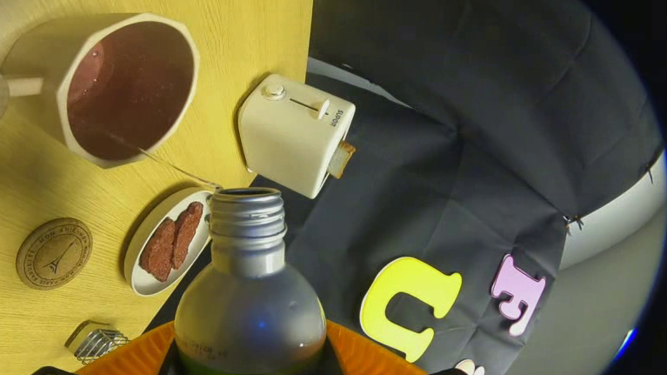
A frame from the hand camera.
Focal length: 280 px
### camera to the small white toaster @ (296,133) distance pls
0.405 meters

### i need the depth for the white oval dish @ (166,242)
0.346 meters

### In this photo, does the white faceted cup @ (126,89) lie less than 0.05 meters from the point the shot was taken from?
No

